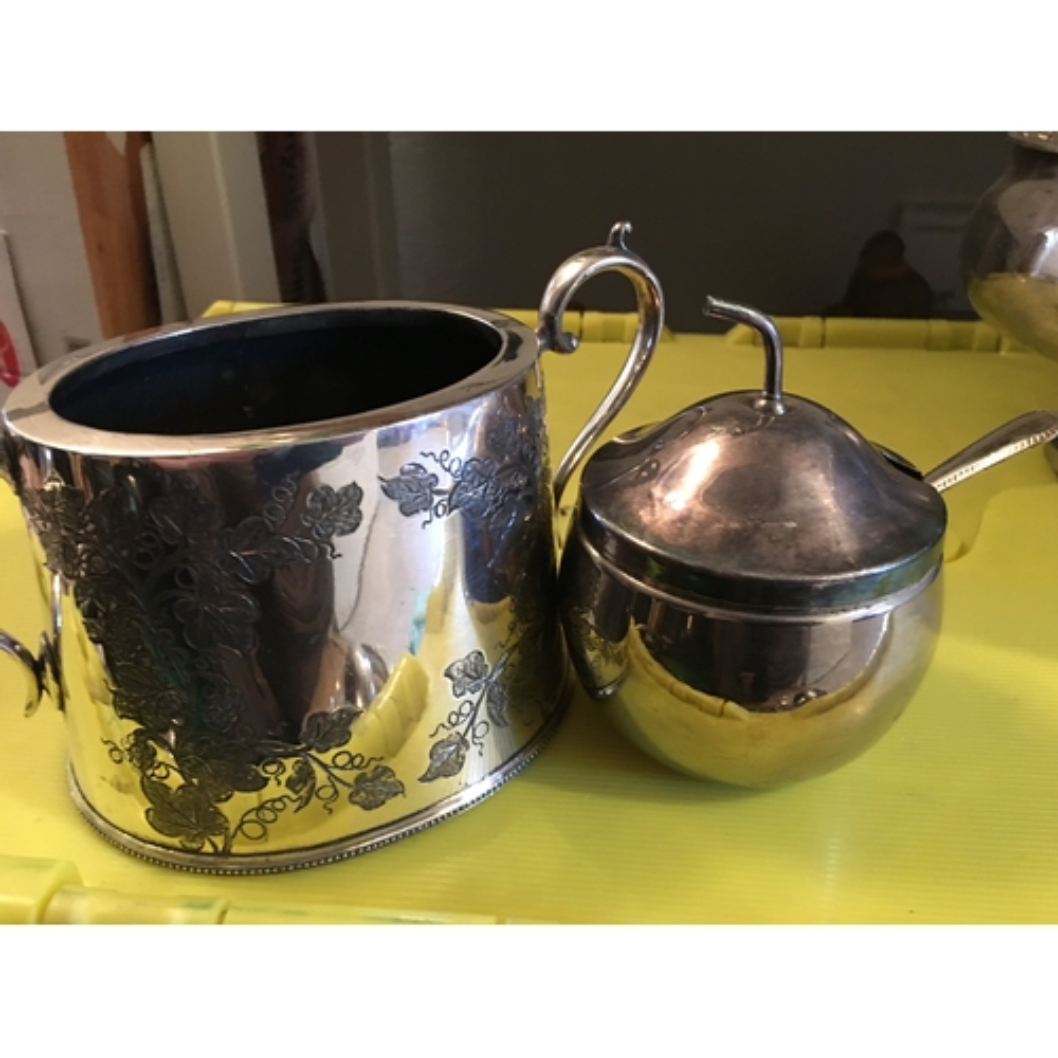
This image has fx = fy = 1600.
<question>Estimate depth: the pot body at pixel (743,671).</question>
<answer>Somewhere near 38.5 cm.</answer>
<question>Between the pot body at pixel (743,671) and the domed lid at pixel (760,502), how far is it?</question>
<answer>Straight line: 4.1 cm.</answer>
<question>whether the domed lid is farther from the viewer than the spot at (180,337)
Answer yes or no.</question>
<answer>no</answer>
<question>distance from camera to the spot at (959,648)?</question>
<answer>It's about 48.6 cm away.</answer>
